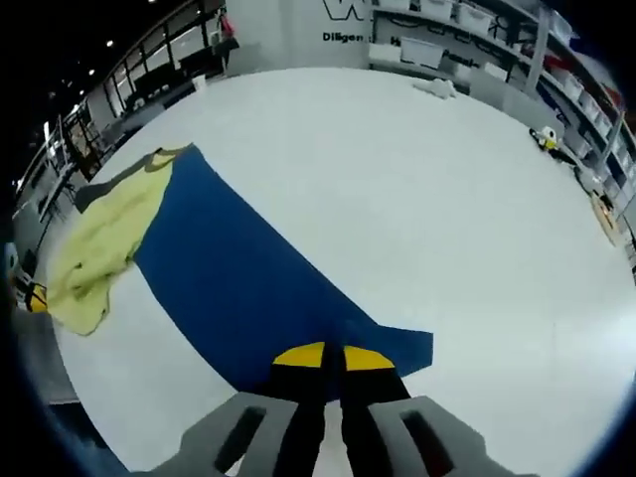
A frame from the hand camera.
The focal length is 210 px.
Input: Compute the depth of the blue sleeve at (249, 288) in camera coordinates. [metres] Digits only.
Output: 0.148
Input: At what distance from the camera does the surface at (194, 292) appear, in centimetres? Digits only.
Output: 14.5
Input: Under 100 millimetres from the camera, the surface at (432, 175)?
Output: no
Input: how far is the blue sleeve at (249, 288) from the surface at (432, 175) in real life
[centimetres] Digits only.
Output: 23.2
